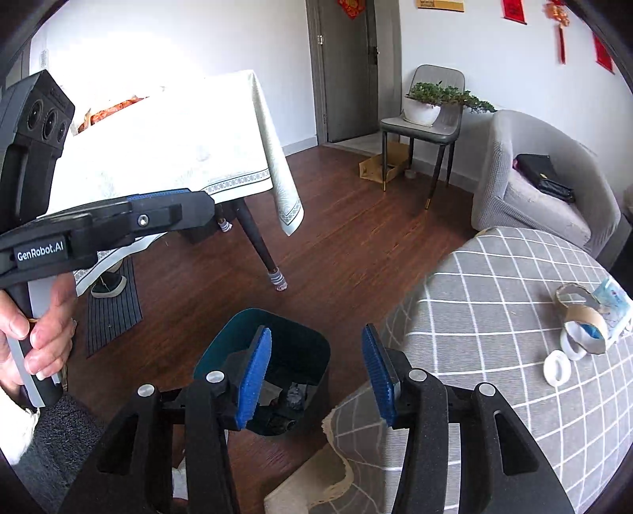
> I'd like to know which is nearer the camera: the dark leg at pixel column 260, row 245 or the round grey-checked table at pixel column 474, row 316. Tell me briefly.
The round grey-checked table is nearer the lens.
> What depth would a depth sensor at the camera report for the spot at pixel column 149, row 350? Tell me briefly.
It's roughly 72.8 cm from the lens.
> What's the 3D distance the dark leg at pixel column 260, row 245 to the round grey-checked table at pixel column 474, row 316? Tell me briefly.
67.2 cm or so.
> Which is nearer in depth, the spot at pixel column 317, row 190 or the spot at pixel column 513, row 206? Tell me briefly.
The spot at pixel column 513, row 206, by the look of it.
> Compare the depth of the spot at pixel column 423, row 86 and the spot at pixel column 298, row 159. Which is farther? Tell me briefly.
The spot at pixel column 298, row 159 is farther.
